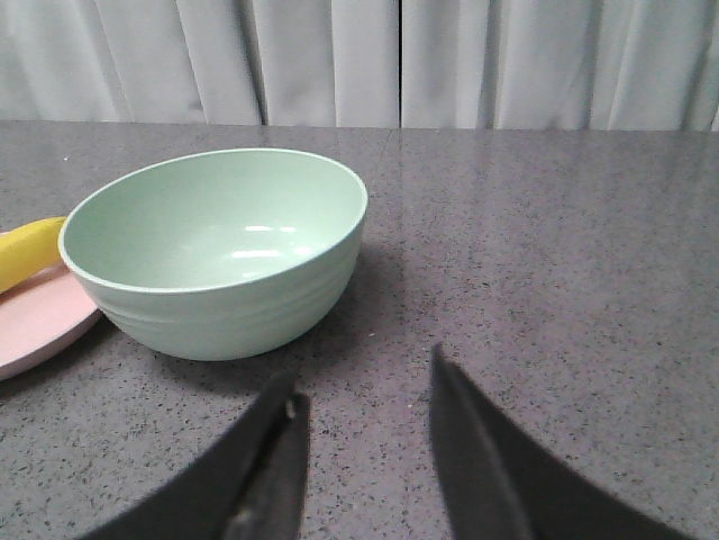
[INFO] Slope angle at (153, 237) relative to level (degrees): 68
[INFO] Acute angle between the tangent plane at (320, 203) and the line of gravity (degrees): 15
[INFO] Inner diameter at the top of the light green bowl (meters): 0.191
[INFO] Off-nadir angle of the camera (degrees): 56
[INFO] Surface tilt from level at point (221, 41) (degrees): 87
